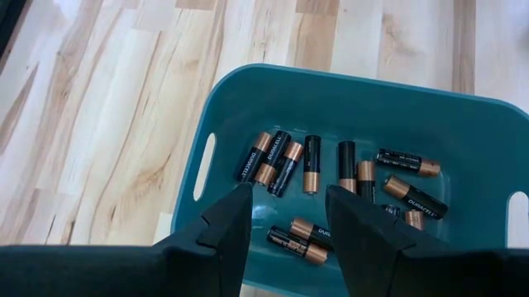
Measured sideways from the fingers, the position of the black Duracell battery @ (258, 151) is 0.7 inches left.
Measured sideways from the fingers, the position of the copper-topped dark battery @ (423, 202) is 4.5 inches right.
The along-axis distance from the fingertips to the copper-topped dark battery @ (423, 202) works out to 3.5 inches.
Along the tool axis, the black Duracell battery @ (258, 151) sits beyond the tool tip by 4.7 inches.
To line the gripper up with the copper-topped dark battery @ (423, 202) in its own frame, it must move 2.1 inches down.
